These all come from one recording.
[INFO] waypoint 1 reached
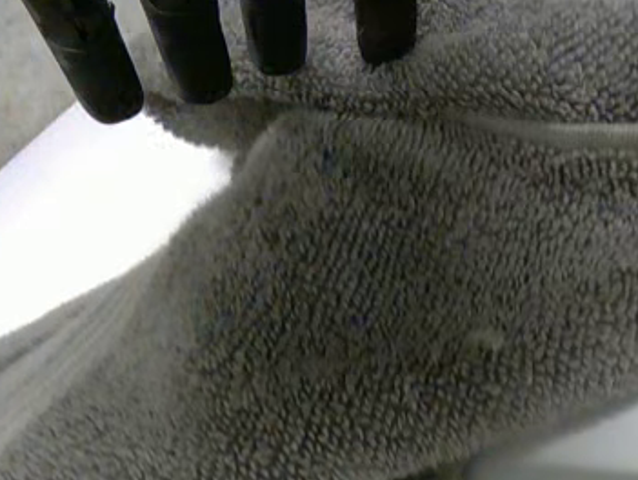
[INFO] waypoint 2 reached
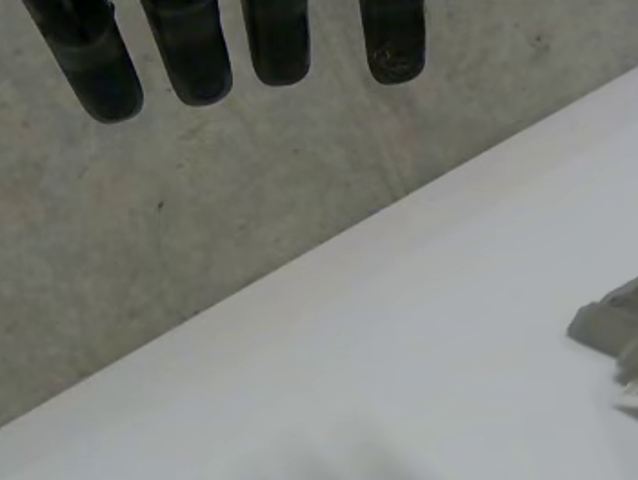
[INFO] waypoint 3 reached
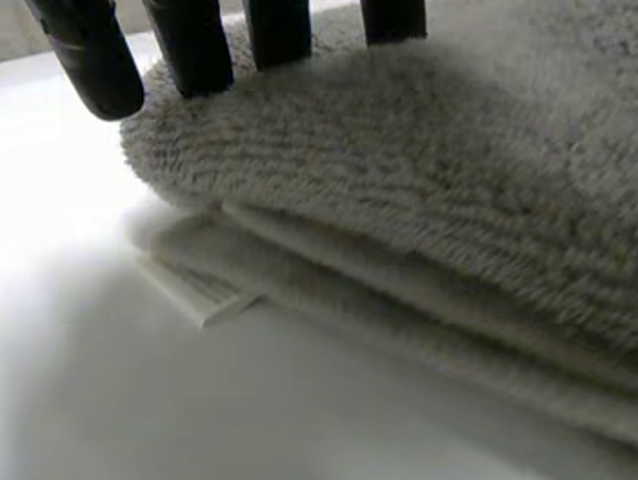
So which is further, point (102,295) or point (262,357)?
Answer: Point (102,295).
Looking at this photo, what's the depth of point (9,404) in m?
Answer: Approx. 0.264 m.
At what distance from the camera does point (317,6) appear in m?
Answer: Approx. 0.699 m.
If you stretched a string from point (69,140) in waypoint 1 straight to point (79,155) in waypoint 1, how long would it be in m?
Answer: Approx. 0.042 m.
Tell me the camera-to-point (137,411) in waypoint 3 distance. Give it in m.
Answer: Approx. 0.255 m.
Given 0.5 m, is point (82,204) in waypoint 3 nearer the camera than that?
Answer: Yep.
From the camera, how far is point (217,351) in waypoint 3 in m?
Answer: Approx. 0.278 m.
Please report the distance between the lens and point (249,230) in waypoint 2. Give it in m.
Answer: Approx. 0.669 m.
